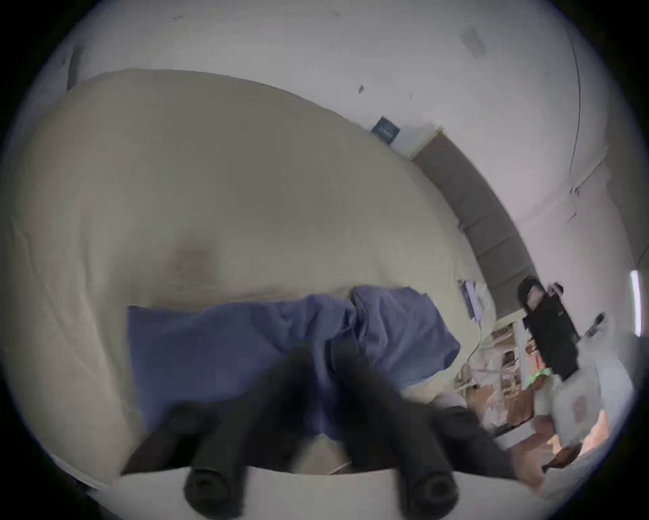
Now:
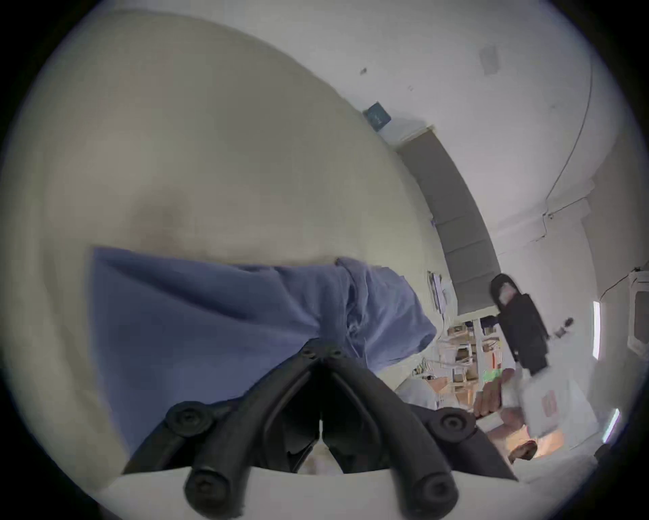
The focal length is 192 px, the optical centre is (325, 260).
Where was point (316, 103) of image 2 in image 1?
[320, 133]
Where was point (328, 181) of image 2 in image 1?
[337, 213]
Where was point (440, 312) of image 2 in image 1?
[476, 321]
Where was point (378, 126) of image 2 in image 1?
[389, 140]
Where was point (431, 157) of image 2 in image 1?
[446, 160]
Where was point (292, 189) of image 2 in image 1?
[301, 229]
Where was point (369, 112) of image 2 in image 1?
[378, 128]
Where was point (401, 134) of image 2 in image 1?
[413, 143]
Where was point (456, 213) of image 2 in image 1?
[481, 212]
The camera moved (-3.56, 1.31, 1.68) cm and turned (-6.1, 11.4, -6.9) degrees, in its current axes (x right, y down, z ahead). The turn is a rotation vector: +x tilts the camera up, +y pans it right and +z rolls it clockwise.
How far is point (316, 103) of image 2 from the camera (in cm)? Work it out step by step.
In image 1: (320, 133)
Lens distortion: too large to triangulate
Estimated depth ≈ 42.5 cm
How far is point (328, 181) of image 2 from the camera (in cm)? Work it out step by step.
In image 1: (337, 213)
Lens distortion: small
Without the rotation = (337, 213) rotated by (6.1, -11.4, 6.9) degrees = (306, 190)
Shift in x = 306 − 328 = -22 px
Pixels from centre = 306 − 325 = -19 px
Depth = (focal length × move right − pixels from centre × move ahead) ÷ shift = (192 × (-3.56) − (-19) × 1.68) ÷ (-22) = (-683.52 − (-31.92)) ÷ (-22) = -651.6 ÷ (-22) = 29.6 cm
